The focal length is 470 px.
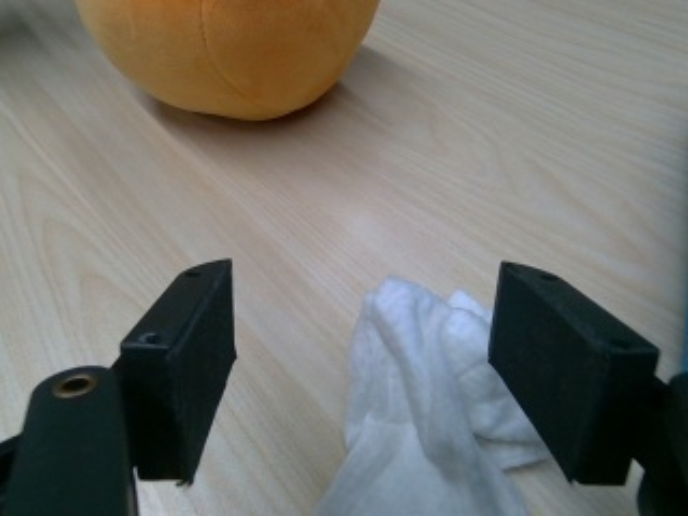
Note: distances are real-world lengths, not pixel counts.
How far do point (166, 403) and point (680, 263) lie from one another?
7.66 inches

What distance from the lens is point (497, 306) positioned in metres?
0.101

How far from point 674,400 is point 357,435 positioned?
93mm

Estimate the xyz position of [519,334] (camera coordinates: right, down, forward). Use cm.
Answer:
(3.3, 1.5, 9.2)

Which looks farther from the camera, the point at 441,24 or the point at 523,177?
the point at 441,24

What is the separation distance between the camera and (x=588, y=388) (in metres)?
0.071

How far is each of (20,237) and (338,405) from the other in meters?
0.159

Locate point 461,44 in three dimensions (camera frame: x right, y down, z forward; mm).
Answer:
(72, -132, 292)

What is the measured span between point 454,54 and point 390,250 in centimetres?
15.9

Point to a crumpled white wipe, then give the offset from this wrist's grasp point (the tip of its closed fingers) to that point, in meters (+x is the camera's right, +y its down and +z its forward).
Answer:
[422,420], offset (0.019, 0.037, 0.014)

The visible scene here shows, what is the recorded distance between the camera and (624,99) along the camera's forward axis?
0.252 metres

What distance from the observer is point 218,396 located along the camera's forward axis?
0.292ft

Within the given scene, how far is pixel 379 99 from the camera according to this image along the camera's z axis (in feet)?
0.840

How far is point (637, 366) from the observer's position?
0.068 m

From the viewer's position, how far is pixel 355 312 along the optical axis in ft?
0.564

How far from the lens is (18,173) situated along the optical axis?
8.84 inches

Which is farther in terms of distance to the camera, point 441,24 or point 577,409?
point 441,24

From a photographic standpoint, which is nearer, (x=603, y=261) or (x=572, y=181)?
(x=603, y=261)
